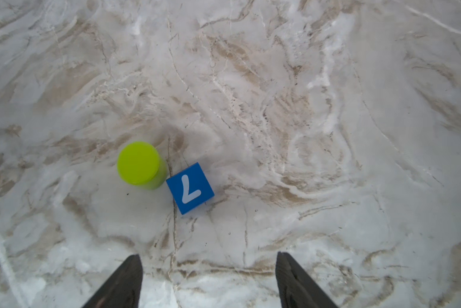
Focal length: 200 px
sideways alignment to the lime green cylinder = Left by 1.9 in
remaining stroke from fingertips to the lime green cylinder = 2.5 in
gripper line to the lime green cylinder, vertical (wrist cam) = Up by 0.7 in
